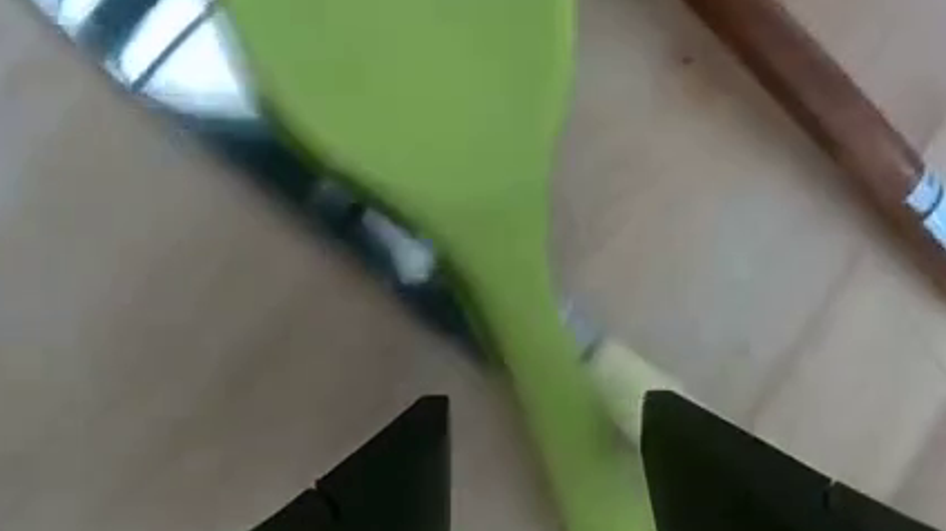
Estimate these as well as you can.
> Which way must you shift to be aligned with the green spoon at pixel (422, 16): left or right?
Left
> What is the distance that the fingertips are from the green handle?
0.005 m
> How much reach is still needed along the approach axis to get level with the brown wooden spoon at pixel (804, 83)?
0.032 m
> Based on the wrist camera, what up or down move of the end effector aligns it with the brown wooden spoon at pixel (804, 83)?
0.046 m up
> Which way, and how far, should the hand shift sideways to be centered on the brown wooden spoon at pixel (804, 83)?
0.046 m right
